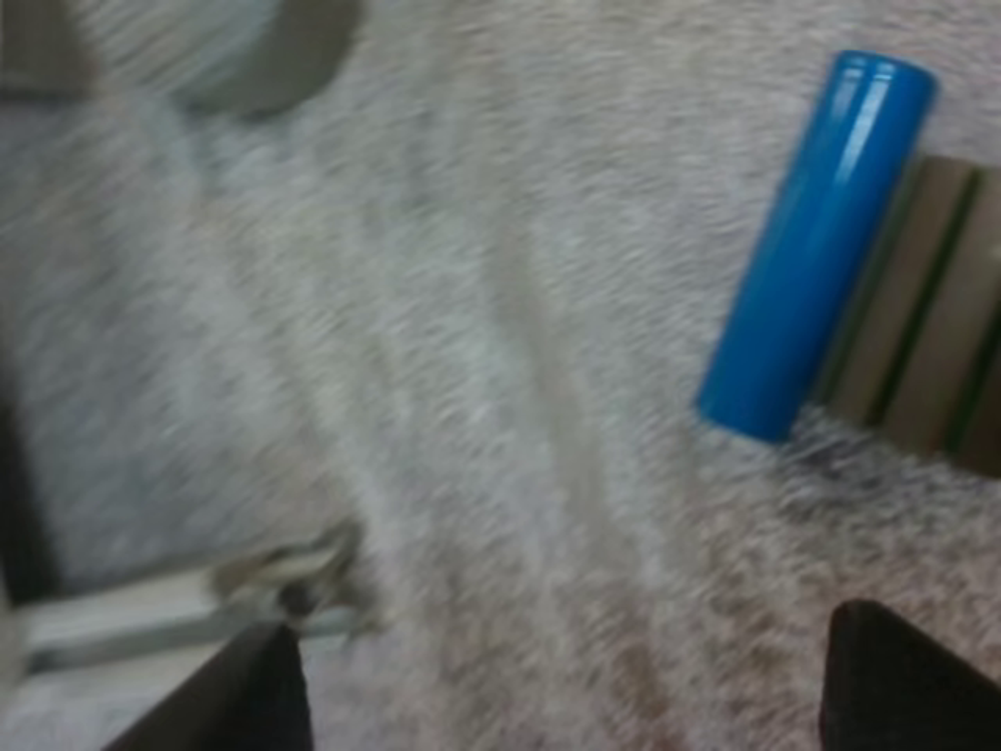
[request] I need the width of the blue cylinder. Use cm. Digits only.
[reply] 1.7
[request] Please estimate the real-world length of the blue cylinder, taking its longest visible dimension. Use cm. Digits only.
[reply] 6.6
[request] How far from the camera would you say the blue cylinder is, in cm? Digits only.
[reply] 15.5
